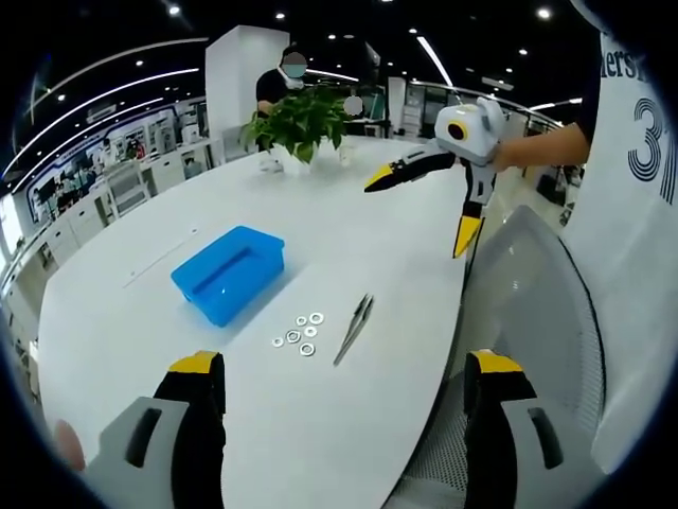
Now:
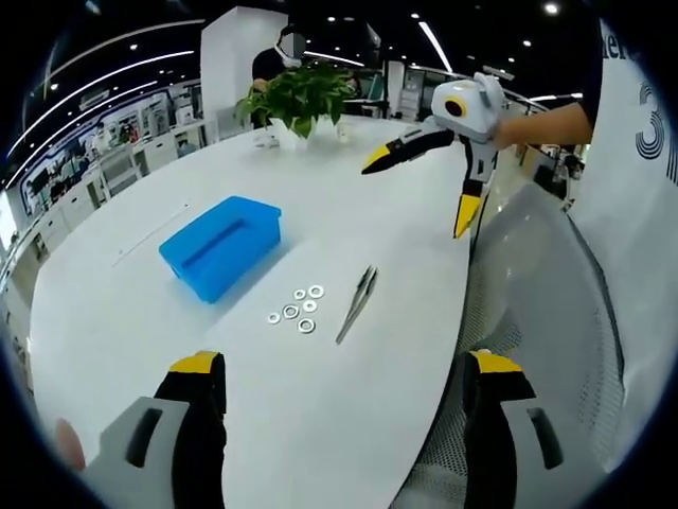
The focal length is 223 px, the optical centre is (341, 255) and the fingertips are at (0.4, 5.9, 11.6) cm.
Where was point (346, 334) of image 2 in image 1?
[343, 357]
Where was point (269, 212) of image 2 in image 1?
[273, 243]
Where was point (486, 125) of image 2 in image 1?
[487, 149]
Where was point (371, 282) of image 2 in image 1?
[367, 309]
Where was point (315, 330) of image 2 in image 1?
[315, 353]
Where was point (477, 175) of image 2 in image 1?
[476, 197]
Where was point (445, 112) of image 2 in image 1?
[447, 135]
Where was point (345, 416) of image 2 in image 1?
[340, 429]
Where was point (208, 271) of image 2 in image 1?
[217, 297]
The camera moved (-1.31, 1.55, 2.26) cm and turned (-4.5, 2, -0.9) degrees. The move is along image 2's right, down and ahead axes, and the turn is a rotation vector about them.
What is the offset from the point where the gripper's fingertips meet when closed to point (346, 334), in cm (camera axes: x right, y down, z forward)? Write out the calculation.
In image 1: (343, 357)
Lens distortion: small
With the camera's turn undone = (343, 357) rotated by (4.5, -2, 0.9) degrees = (334, 337)
Disparity in x = 334 - 346 = -12 px
Pixels from centre = 334 - 341 = -7 px
Depth = (focal length * move right - pixels from centre * move ahead) / disparity = (223 * (-1.31) - (-7) * 2.26) / (-12) = (-292.13 - (-15.82)) / (-12) = -276.31 / (-12) = 23.0 cm
Right of the camera ~ 0.5 cm
Down from the camera ~ 8.5 cm
Offset = (right, down, depth) - fingertips = (0.5, 8.5, 23.0) - (0.4, 5.9, 11.6) = (0.1, 2.6, 11.4) cm
Would the fingertips close on that exact spot? no
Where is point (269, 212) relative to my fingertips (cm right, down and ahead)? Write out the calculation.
In image 1: (273, 243)
Lens distortion: too large to triangulate
Estimated depth ~ 32.5 cm
Right of the camera ~ -11.0 cm
Down from the camera ~ -6.6 cm
Offset = (right, down, depth) - fingertips = (-11.0, -6.6, 32.5) - (0.4, 5.9, 11.6) = (-11.4, -12.5, 20.9) cm
Would the fingertips close on that exact spot? no
